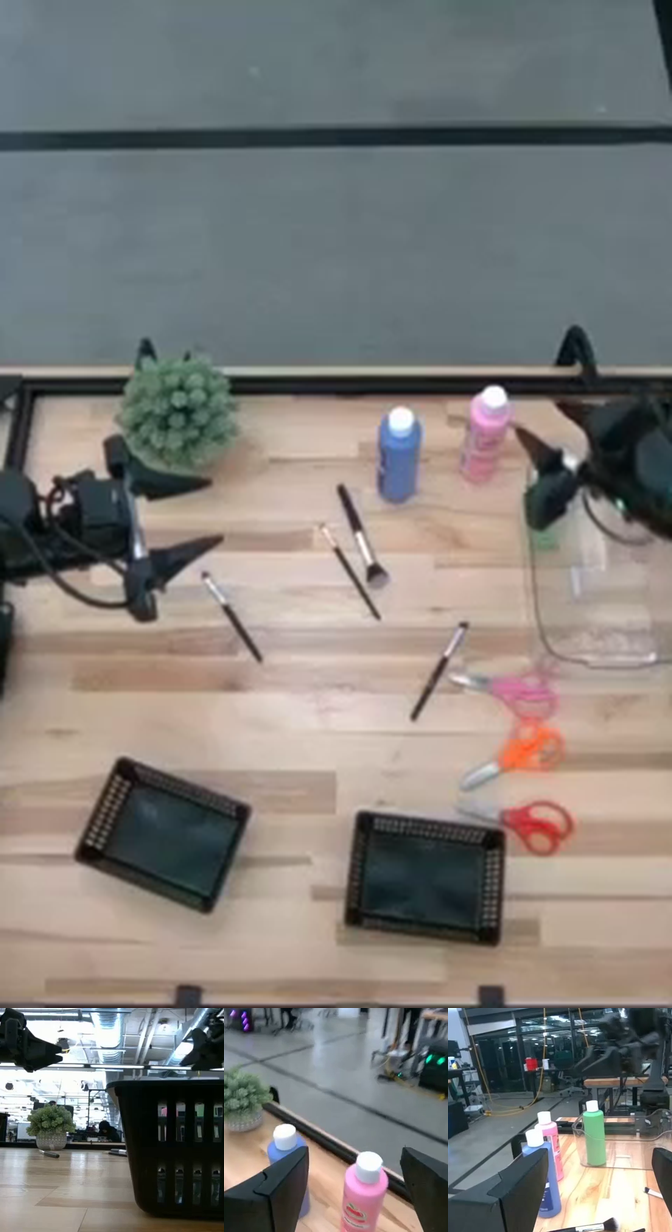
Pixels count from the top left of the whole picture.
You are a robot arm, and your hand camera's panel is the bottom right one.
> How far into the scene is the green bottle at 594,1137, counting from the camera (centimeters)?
47.8 centimeters
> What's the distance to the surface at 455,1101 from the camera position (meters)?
3.545 meters
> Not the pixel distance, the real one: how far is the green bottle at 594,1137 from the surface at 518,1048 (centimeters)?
490.9 centimeters
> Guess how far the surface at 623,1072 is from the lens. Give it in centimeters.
38.9 centimeters
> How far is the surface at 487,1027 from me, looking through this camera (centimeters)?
506.0 centimeters
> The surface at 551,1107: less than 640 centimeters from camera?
Yes
